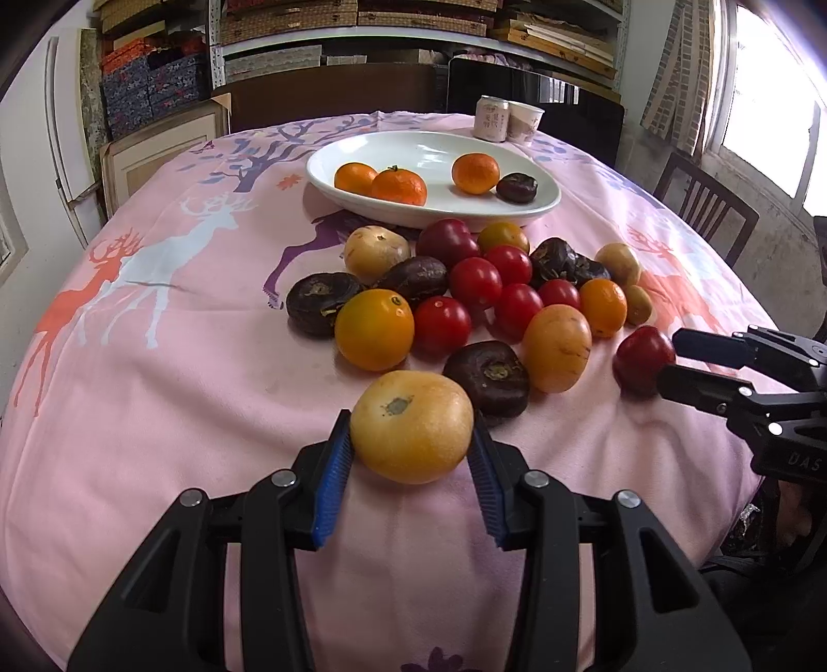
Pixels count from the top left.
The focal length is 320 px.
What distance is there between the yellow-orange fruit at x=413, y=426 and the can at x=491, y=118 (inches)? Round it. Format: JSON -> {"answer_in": 23}
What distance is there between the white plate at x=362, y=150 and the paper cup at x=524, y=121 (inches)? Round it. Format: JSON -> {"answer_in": 14}
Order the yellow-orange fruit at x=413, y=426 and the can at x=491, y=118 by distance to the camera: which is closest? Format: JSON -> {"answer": "yellow-orange fruit"}
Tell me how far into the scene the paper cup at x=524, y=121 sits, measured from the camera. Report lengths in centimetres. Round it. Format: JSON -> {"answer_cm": 47}
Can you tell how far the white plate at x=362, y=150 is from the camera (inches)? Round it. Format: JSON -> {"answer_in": 13}
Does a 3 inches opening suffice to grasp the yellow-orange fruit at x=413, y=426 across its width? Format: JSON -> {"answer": true}
